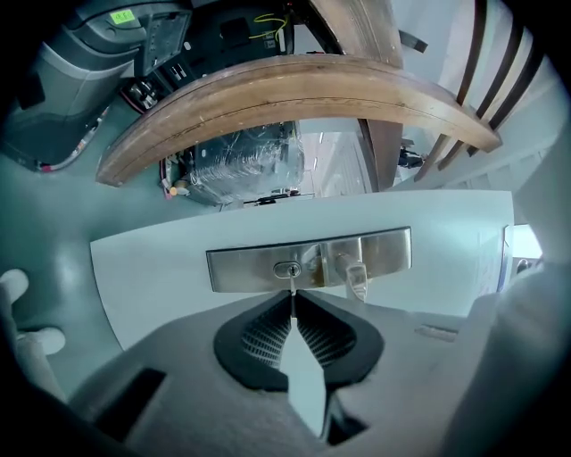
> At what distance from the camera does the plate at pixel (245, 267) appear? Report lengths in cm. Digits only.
17.9
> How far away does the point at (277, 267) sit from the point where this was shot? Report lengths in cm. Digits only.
17.3
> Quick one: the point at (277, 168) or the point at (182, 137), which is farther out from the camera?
point at (277, 168)
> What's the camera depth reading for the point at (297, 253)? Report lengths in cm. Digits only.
17.3
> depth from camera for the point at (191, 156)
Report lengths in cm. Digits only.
84.2
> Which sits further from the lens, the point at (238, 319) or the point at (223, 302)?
point at (223, 302)
